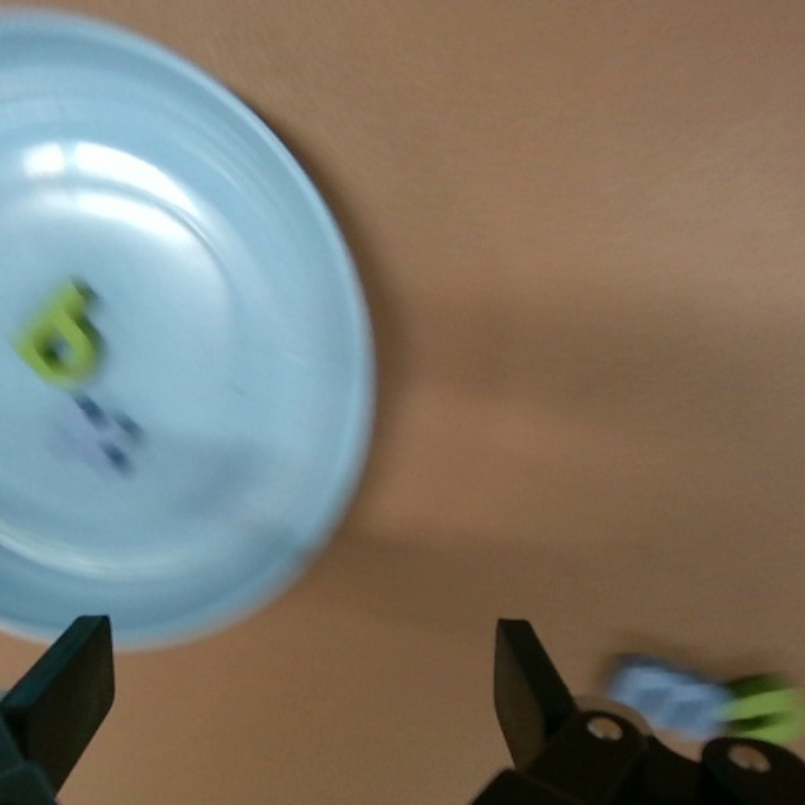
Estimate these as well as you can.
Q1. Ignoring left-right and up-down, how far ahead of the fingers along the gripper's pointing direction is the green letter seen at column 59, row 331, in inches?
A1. 2.1 in

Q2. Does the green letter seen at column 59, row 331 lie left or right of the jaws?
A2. left

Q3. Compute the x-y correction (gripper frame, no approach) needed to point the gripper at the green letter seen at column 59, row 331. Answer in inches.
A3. left: 3.3 in and up: 3.3 in

